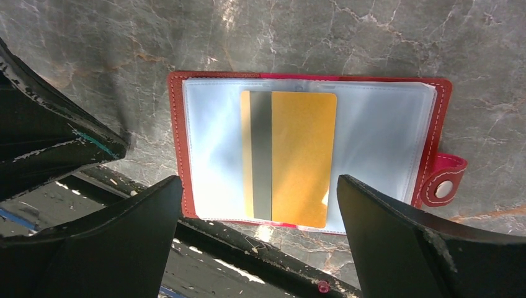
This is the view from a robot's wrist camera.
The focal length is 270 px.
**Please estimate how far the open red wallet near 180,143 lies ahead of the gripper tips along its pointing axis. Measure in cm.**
3.6 centimetres

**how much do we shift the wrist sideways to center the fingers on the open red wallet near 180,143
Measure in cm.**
left: 5.3 centimetres

